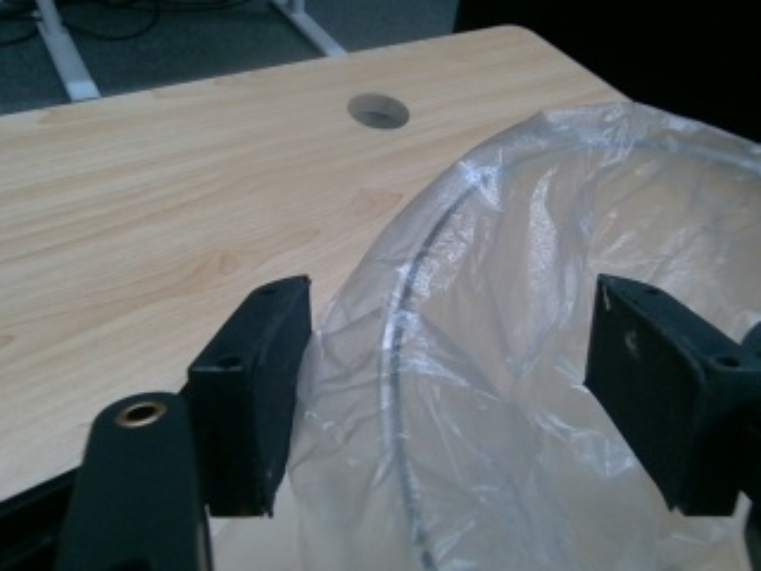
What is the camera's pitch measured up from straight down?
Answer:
40 degrees
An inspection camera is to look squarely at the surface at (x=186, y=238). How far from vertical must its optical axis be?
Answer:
0 degrees
